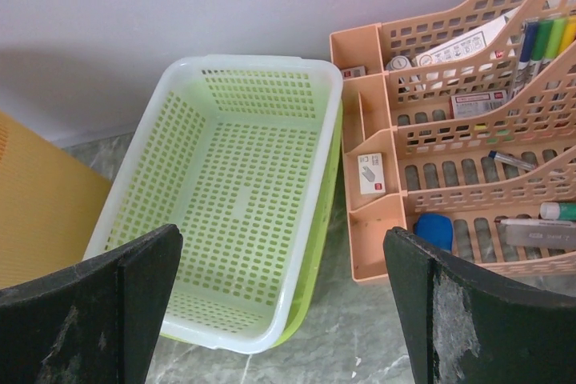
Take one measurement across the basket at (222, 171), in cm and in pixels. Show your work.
True size ≈ 35.3 cm
Edge pixels: (174, 337), (244, 56)
Size in pixels = √((244 - 174)² + (337 - 56)²) = 290 px
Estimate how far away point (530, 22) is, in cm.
35.2
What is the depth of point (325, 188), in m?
0.39
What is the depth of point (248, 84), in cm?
48.5
